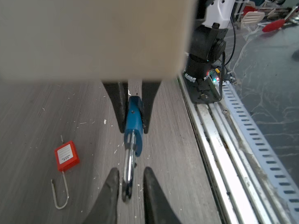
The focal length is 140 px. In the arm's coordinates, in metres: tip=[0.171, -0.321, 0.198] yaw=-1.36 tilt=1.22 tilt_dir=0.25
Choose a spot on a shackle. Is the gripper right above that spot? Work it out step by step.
Shackle: pixel (129, 167)
Where the gripper would land: (129, 176)
Gap right in the picture ~ 0.002 m
Gap up in the picture ~ 0.000 m
Picture right, in the arm's axes = (cos(yaw), sin(yaw)) = (cos(-1.36), sin(-1.36)) = (0.209, -0.978)
Picture up, in the arm's axes = (-sin(yaw), cos(yaw)) = (0.978, 0.209)
Move = gap right * picture right + gap up * picture up = 0.002 * (0.209, -0.978) + 0.000 * (0.978, 0.209) = (0.000, -0.002) m
Goal = tip + move = (0.171, -0.321) + (0.000, -0.002) = (0.171, -0.323) m
Distance to move = sqrt(0.000**2 + (-0.002)**2) = 0.002 m
Lined up (within 0.02 m)? 0.002 < 0.02, so yes
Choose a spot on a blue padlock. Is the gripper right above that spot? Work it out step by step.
Blue padlock: pixel (133, 118)
Where the gripper would land: (129, 176)
Gap right in the picture ~ 0.006 m
Gap up in the picture ~ 0.032 m
Picture right, in the arm's axes = (cos(yaw), sin(yaw)) = (cos(-1.36), sin(-1.36)) = (0.209, -0.978)
Picture up, in the arm's axes = (-sin(yaw), cos(yaw)) = (0.978, 0.209)
Move = gap right * picture right + gap up * picture up = 0.006 * (0.209, -0.978) + 0.032 * (0.978, 0.209) = (0.033, 0.001) m
Goal = tip + move = (0.171, -0.321) + (0.033, 0.001) = (0.204, -0.320) m
Distance to move = sqrt(0.033**2 + 0.001**2) = 0.033 m
Lined up (within 0.02 m)? 0.033 >= 0.02, so no
